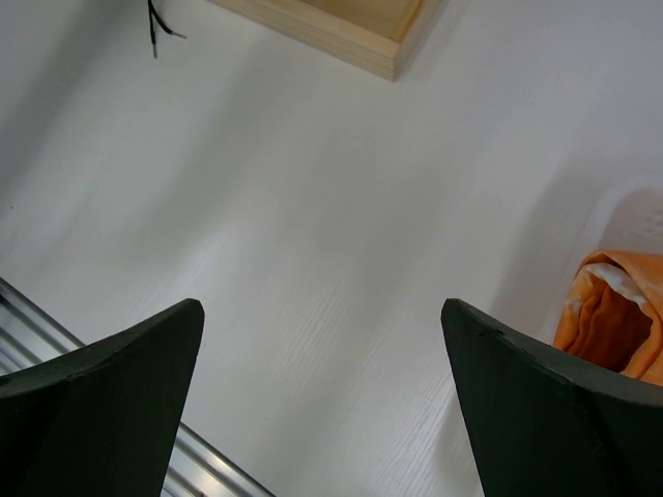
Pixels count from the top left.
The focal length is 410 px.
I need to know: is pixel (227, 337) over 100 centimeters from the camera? Nope
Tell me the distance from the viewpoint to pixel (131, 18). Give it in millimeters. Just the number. 525
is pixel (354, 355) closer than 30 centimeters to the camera Nope
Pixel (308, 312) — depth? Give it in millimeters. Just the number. 436
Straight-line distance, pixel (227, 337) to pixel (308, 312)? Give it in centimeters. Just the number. 9.4
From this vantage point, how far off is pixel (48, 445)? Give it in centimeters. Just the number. 6.7
